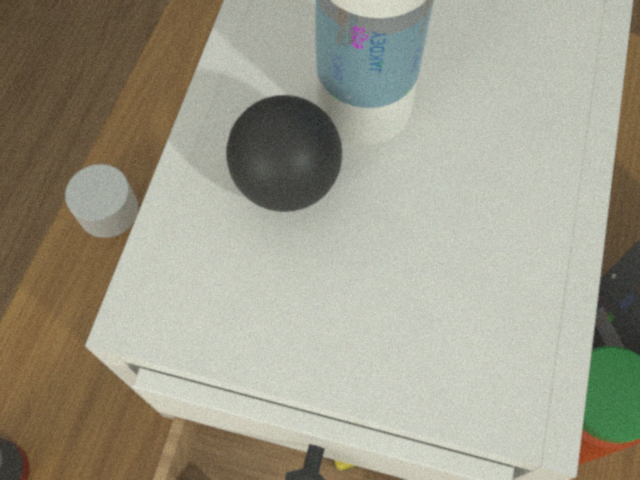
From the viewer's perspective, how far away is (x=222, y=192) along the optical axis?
0.436 m

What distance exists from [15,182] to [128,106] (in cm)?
90.3

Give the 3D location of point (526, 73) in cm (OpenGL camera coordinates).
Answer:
(13.3, 10.7, -47.0)

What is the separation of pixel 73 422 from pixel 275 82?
1.072 feet

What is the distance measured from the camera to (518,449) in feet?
1.236

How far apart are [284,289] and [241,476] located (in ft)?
0.702

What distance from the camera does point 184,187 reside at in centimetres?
43.7

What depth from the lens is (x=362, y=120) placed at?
42.4cm

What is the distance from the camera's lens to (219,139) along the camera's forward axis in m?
0.450

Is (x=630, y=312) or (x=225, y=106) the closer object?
(x=225, y=106)

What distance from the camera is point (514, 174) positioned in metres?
0.441

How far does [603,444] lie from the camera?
0.478m

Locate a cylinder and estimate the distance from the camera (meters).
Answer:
(102, 200), 0.630 meters

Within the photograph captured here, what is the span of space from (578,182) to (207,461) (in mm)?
339

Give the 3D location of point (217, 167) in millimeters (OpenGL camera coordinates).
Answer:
(-62, 44, -443)

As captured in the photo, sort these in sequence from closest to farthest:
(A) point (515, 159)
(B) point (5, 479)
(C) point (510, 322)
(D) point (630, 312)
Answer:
(C) point (510, 322)
(A) point (515, 159)
(D) point (630, 312)
(B) point (5, 479)

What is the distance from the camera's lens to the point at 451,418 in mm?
383
